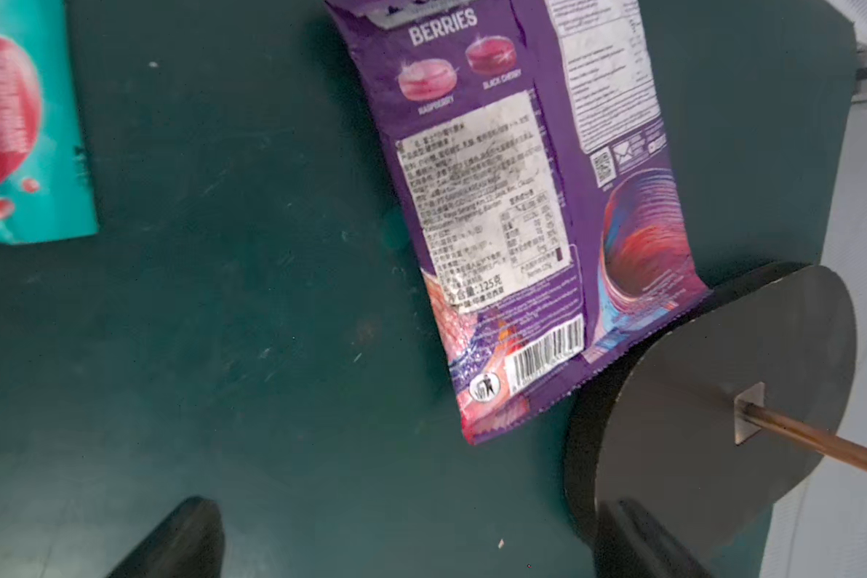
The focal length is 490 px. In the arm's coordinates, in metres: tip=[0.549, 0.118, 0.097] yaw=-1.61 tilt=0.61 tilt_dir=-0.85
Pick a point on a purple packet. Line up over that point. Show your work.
Purple packet: pixel (518, 166)
Spot straight below the gripper: (294, 397)
Error right in the picture ≈ 0.075 m
Error up in the picture ≈ 0.075 m
Picture right, in the arm's axes = (cos(yaw), sin(yaw)) = (cos(-1.61), sin(-1.61)) = (-0.039, -0.999)
Picture up, in the arm's axes = (-sin(yaw), cos(yaw)) = (0.999, -0.039)
Move = error right × picture right + error up × picture up = 0.075 × (-0.039, -0.999) + 0.075 × (0.999, -0.039) = (0.072, -0.078) m
New position = tip + move = (0.549, 0.118) + (0.072, -0.078) = (0.621, 0.040) m
Length of the move = √(0.072² + (-0.078)²) = 0.106 m
Lined up to begin with (within 0.02 m)? 0.106 ≥ 0.02, so no
